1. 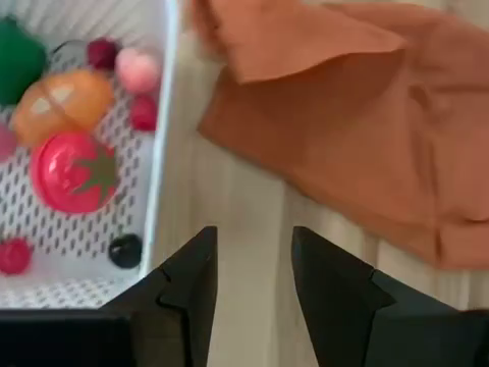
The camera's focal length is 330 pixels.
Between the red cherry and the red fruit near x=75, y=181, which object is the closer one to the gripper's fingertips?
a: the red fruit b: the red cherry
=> a
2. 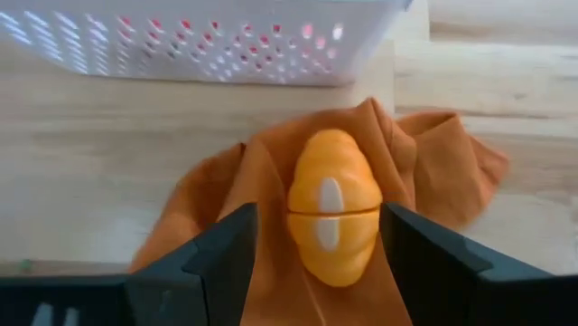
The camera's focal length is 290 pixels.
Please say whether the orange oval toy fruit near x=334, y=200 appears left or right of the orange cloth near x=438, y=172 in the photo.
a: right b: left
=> b
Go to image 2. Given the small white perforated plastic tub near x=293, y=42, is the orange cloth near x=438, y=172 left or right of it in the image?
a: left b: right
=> b
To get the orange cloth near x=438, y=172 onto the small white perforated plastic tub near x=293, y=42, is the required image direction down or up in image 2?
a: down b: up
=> b
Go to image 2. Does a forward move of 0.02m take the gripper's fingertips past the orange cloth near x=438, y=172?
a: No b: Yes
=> a
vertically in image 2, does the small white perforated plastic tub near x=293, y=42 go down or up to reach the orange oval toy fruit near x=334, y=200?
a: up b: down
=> b
